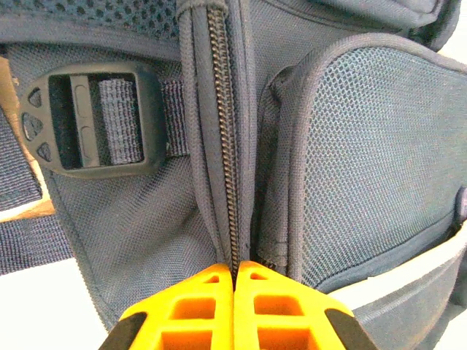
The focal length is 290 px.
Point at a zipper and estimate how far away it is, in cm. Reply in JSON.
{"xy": [216, 20], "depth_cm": 7.9}
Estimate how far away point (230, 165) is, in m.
0.087
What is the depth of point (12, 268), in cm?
13.6
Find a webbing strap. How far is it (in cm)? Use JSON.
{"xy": [31, 242], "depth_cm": 13.7}
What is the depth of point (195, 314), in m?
0.074
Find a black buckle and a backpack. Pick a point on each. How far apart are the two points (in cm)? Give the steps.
Black buckle: at (47, 101), depth ≈ 9.5 cm
Backpack: at (286, 135), depth ≈ 10.1 cm
Gap across the image ≈ 8.1 cm
Depth gap = 10.1 - 9.5 = 0.6 cm
Distance = sqrt(gap across the image^2 + depth gap^2) = sqrt(8.1^2 + 0.6^2) = 8.1 cm
